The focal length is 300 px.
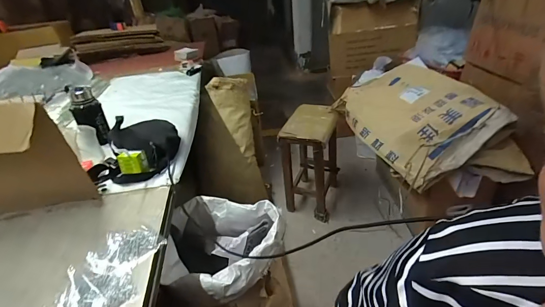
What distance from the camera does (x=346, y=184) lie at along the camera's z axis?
6.433 feet

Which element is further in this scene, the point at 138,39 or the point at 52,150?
the point at 138,39

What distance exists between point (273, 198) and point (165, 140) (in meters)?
1.230

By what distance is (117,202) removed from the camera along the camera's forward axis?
0.683 m

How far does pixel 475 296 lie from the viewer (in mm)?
179

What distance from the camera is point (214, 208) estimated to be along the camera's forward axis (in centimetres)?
82.7

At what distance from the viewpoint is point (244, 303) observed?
0.737 m

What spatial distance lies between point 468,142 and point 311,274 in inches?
33.05

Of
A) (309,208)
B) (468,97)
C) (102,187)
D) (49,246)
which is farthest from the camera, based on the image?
(309,208)

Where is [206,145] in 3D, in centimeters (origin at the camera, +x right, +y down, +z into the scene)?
(-34.4, -4.1, 155.1)

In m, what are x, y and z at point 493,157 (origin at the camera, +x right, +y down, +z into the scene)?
(0.796, 0.014, 1.080)

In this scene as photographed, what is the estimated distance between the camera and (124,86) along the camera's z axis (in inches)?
59.60

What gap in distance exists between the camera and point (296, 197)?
1718 mm

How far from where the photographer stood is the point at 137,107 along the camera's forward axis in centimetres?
121.7

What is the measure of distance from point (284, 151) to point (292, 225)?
42.5 cm

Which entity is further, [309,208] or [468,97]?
[309,208]

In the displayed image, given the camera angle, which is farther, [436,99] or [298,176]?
[298,176]

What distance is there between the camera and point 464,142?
3.497ft

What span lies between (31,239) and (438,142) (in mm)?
1232

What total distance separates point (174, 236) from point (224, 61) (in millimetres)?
2140

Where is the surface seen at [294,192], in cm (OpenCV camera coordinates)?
(12.2, 21.8, 165.7)

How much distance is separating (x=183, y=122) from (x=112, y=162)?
11.51 inches

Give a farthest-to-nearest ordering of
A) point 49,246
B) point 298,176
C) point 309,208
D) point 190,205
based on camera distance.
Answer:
point 298,176 > point 309,208 > point 190,205 > point 49,246
